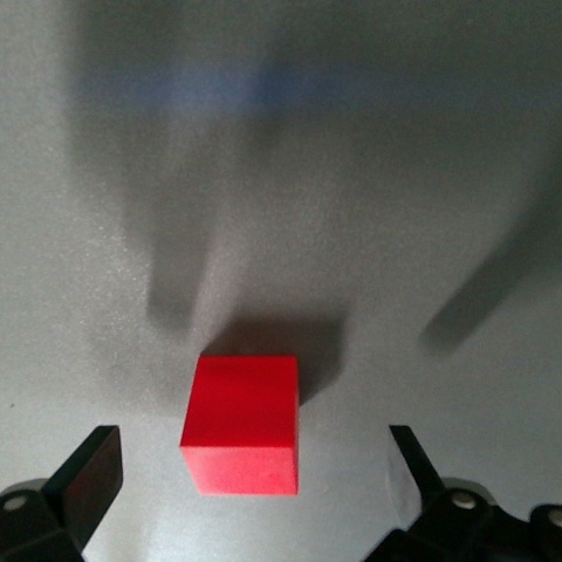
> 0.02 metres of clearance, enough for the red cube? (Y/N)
N
